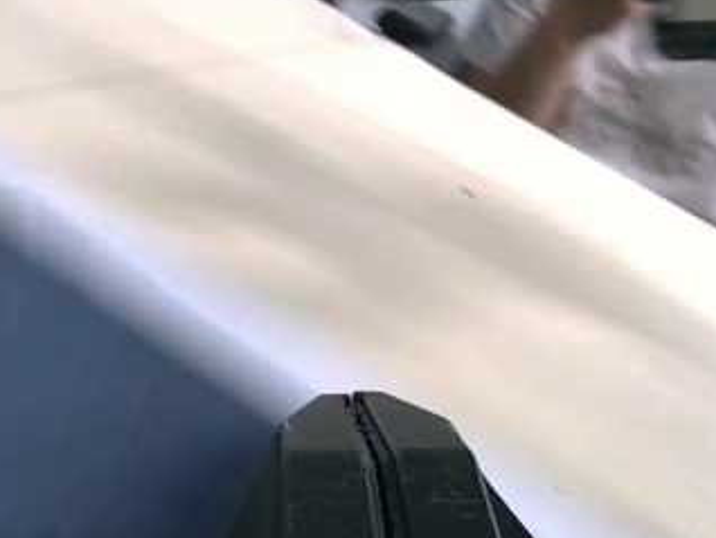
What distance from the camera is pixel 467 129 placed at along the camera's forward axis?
538 millimetres

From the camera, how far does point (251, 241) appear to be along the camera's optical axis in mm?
306

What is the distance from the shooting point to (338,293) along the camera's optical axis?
301 mm

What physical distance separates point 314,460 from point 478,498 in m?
0.014

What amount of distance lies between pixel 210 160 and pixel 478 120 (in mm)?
280

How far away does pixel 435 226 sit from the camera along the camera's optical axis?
0.385m

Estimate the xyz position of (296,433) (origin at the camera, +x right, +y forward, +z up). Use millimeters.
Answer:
(-6, 79, -15)

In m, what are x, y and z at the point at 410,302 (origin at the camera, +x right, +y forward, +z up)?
(0.018, 0.318, -0.012)

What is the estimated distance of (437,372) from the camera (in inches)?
11.21

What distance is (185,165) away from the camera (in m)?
0.337

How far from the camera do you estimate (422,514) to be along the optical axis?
2.71 inches

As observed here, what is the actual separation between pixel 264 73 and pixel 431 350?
0.734 feet

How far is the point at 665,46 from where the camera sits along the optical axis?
17.6cm

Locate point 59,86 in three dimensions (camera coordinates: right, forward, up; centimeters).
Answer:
(-12.0, 35.4, 7.3)

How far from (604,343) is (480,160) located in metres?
0.162

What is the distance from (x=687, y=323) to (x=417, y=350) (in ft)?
0.594

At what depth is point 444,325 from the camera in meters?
0.314

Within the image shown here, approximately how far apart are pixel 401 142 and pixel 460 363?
0.192m
